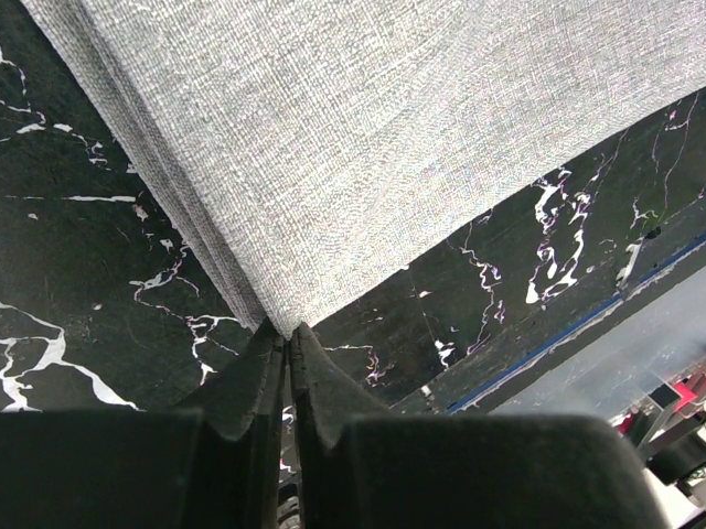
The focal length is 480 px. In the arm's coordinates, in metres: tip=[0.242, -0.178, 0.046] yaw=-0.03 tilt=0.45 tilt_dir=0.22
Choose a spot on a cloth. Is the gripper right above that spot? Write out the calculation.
Cloth: at (330, 126)
Where the gripper would land: (266, 292)
Gap right in the picture ≈ 0.027 m
Gap up in the picture ≈ 0.050 m
Picture right, in the arm's axes = (cos(yaw), sin(yaw)) = (cos(-0.03), sin(-0.03)) = (1.000, -0.030)
Picture up, in the arm's axes = (-sin(yaw), cos(yaw)) = (0.030, 1.000)
Move = gap right × picture right + gap up × picture up = 0.027 × (1.000, -0.030) + 0.050 × (0.030, 1.000) = (0.029, 0.049) m
Goal = tip + move = (0.242, -0.178) + (0.029, 0.049) = (0.271, -0.129) m
Length of the move = √(0.029² + 0.049²) = 0.057 m
Lined up (within 0.02 m)? 0.057 ≥ 0.02, so no
